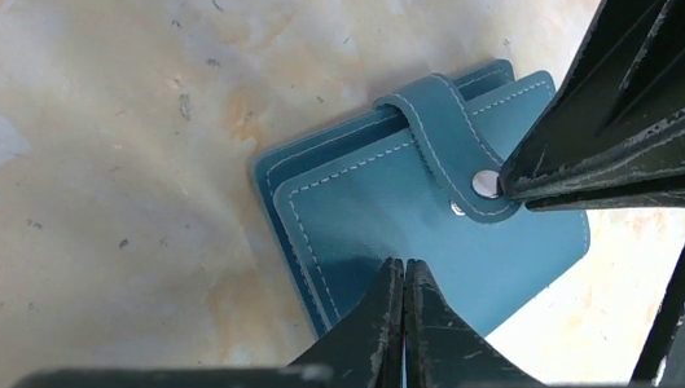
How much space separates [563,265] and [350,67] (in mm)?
100

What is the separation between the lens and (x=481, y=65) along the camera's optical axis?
0.191 metres

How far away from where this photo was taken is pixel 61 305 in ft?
0.410

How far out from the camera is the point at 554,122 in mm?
136

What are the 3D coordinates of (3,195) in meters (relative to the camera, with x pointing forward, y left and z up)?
(0.120, 0.068, 0.000)

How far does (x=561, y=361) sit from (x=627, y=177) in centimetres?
12.9

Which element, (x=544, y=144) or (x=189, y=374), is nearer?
(x=189, y=374)

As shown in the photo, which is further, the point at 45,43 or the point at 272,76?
the point at 272,76

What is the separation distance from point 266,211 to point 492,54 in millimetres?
101

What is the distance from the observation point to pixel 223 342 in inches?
5.64

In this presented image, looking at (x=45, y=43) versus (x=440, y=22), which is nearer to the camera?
(x=45, y=43)

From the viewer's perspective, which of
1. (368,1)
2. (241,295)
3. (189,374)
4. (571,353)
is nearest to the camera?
(189,374)

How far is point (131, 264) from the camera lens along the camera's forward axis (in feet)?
0.433

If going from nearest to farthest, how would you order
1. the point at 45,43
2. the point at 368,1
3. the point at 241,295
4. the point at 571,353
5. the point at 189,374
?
the point at 189,374
the point at 45,43
the point at 241,295
the point at 368,1
the point at 571,353

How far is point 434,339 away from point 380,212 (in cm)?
6.8

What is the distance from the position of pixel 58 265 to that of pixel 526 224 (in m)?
0.131

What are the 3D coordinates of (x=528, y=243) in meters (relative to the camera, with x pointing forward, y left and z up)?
(0.179, -0.062, -0.016)

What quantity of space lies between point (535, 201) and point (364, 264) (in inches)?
1.90

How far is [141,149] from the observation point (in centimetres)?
13.3

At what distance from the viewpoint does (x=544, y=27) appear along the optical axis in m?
0.209

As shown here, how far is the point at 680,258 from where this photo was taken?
27.2cm

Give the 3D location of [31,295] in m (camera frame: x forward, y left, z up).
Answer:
(0.122, 0.064, -0.021)

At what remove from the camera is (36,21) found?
0.403ft
